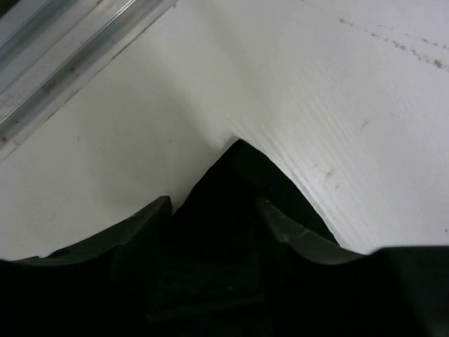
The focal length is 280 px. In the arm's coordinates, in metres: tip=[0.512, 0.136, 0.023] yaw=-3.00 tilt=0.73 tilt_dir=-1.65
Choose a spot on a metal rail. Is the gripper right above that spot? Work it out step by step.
Metal rail: pixel (64, 57)
Going straight down, the gripper lands at: (215, 201)
Gap right in the picture ≈ -0.078 m
Gap up in the picture ≈ 0.078 m
Picture right, in the arm's axes = (cos(yaw), sin(yaw)) = (cos(-3.00), sin(-3.00)) = (-0.990, -0.141)
Picture up, in the arm's axes = (-sin(yaw), cos(yaw)) = (0.141, -0.990)
Move = gap right × picture right + gap up × picture up = -0.078 × (-0.990, -0.141) + 0.078 × (0.141, -0.990) = (0.088, -0.066) m
New position = tip + move = (0.512, 0.136) + (0.088, -0.066) = (0.600, 0.070) m
Distance to move = √(0.088² + (-0.066)²) = 0.110 m
Lined up (within 0.02 m)? 0.110 ≥ 0.02, so no
